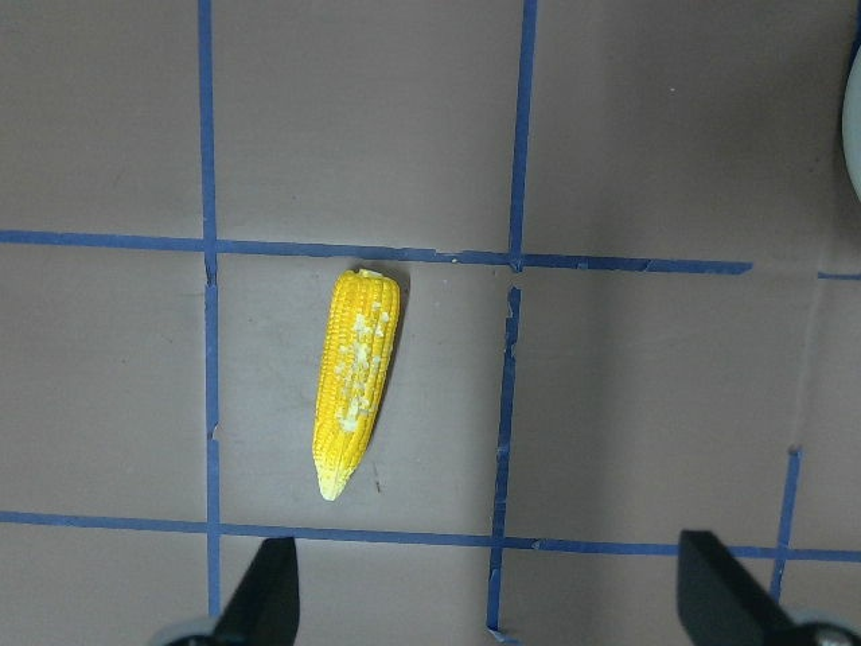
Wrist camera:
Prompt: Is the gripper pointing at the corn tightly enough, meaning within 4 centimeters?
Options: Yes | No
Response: No

